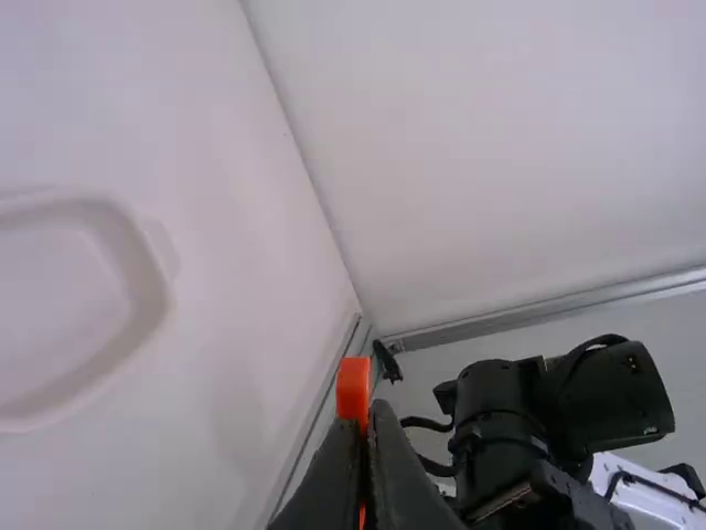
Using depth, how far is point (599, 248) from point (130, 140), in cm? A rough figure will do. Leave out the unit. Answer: 83
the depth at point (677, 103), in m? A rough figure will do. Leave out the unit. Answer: 0.74
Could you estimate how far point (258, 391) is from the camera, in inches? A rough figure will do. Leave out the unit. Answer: 22
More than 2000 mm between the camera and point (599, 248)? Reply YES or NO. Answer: NO.
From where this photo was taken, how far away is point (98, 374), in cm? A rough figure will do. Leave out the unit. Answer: 33
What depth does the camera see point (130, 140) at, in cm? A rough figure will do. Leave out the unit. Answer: 47
